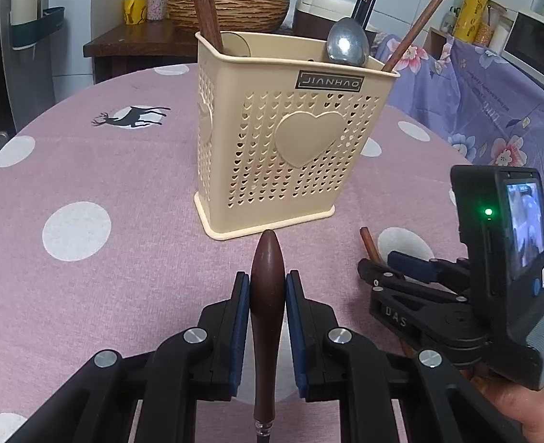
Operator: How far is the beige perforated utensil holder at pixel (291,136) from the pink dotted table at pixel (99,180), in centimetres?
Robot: roughly 20.6 centimetres
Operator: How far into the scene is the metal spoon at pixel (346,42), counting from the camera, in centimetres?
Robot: roughly 20.3 centimetres
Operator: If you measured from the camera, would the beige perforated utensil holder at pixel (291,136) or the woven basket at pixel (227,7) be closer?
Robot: the beige perforated utensil holder
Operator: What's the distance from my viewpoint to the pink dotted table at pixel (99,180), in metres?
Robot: roughly 0.265 metres
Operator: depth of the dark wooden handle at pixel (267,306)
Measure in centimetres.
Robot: roughly 11.7 centimetres
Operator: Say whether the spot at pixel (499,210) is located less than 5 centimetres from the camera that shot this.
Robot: no
